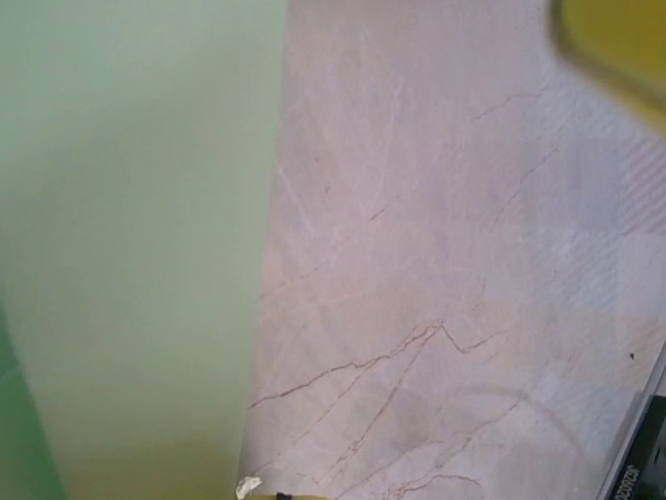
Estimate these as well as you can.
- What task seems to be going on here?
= No clear task can be made out, as the view is mostly a marble-patterned surface and a green object close to the camera.
- I want to know how far the spot at [104, 236] is from the camera. (Unit: cm) Digits only.
= 6.2
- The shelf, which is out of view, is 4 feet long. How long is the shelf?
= The shelf is 4 feet long.
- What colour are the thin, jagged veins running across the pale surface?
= Reddish brown
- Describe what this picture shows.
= A close view of a pale, marble-patterned surface with reddish veins, with a large light green object on the left, a blurry yellow shape at the top right and a dark object with pale printed characters at the bottom right.
